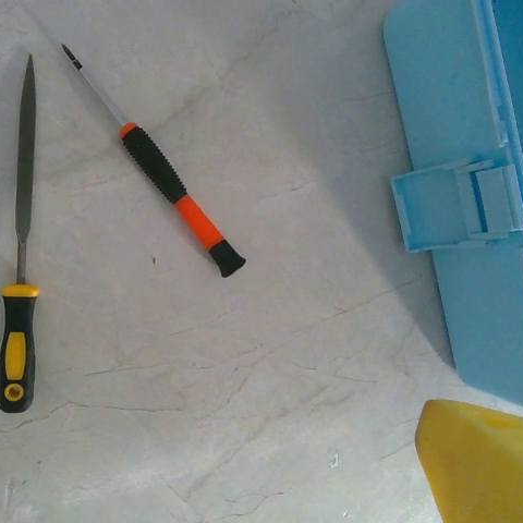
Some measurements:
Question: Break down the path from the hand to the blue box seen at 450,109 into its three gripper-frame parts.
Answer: 13.3 centimeters right, 4.7 centimeters up and 16.9 centimeters forward.

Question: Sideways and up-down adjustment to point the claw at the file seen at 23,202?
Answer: About 8.8 centimeters left and 0.7 centimeters up.

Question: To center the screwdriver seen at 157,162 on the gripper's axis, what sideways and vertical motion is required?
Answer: Just 2.2 centimeters left and 2.2 centimeters up.

